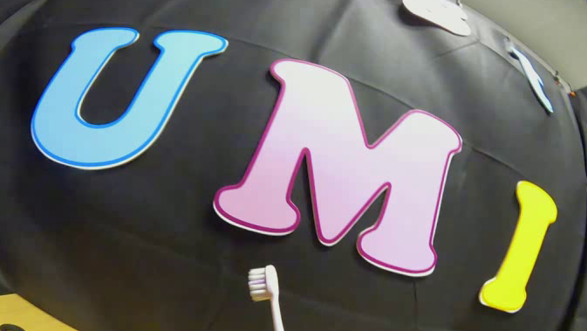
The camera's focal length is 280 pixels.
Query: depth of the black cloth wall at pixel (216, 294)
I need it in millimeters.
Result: 343
